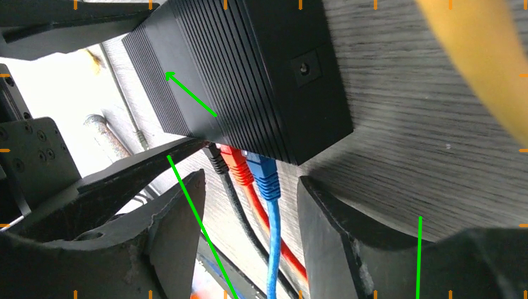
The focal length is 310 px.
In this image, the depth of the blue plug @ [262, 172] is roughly 5.6 inches.
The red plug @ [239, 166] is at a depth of 6.5 inches.
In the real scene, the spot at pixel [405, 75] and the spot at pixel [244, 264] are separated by 11.1 inches, point to point.
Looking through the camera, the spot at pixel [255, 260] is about 11.1 inches away.
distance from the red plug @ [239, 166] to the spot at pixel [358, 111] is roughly 3.1 inches
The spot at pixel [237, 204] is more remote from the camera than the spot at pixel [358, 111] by 4.4 inches.
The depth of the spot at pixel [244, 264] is 12.7 inches.
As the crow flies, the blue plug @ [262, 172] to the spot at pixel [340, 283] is 2.9 inches.
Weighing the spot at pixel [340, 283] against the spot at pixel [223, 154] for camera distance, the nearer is the spot at pixel [340, 283].
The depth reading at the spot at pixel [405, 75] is 3.4 inches.
